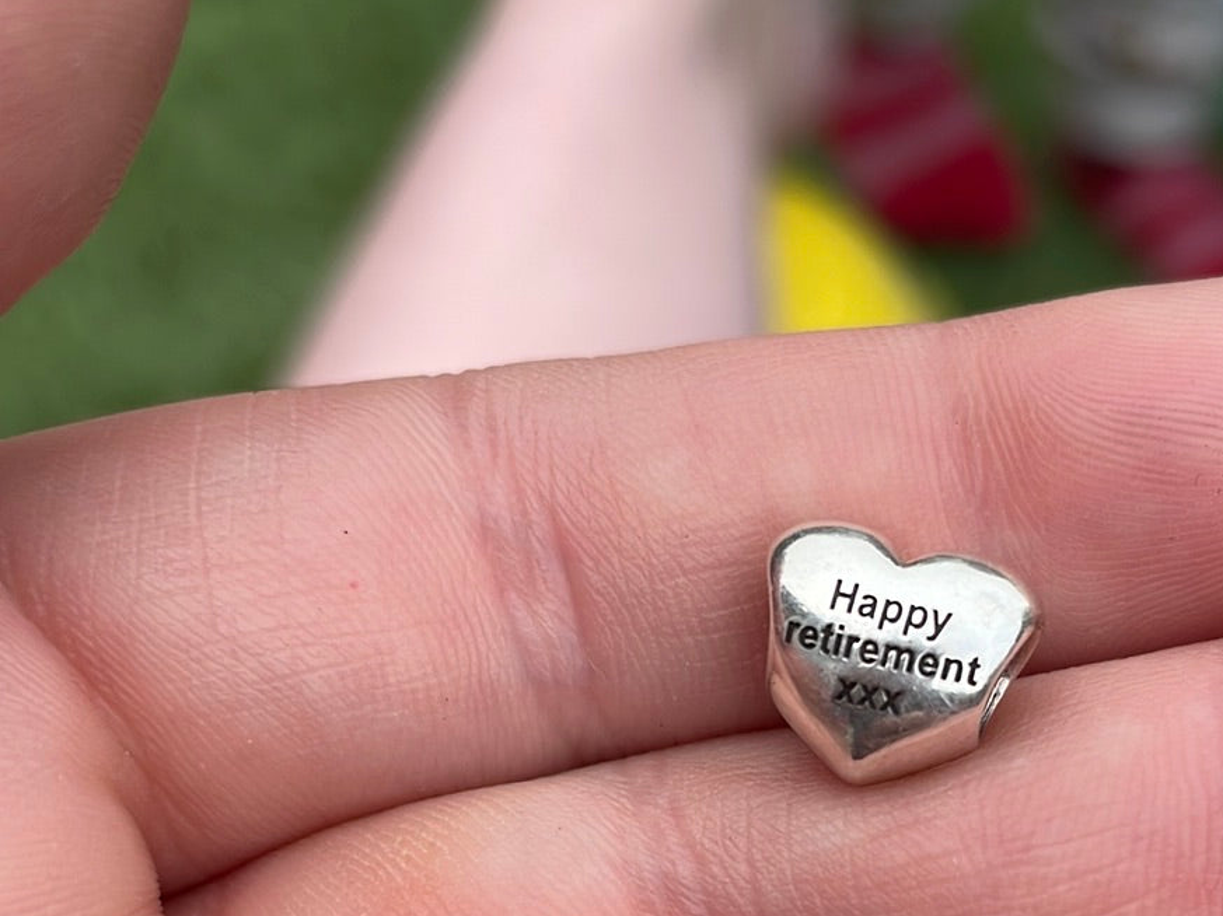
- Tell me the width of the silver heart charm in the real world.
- Somewhere near 0.4 in.
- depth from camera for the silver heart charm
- The depth is 4.6 in.
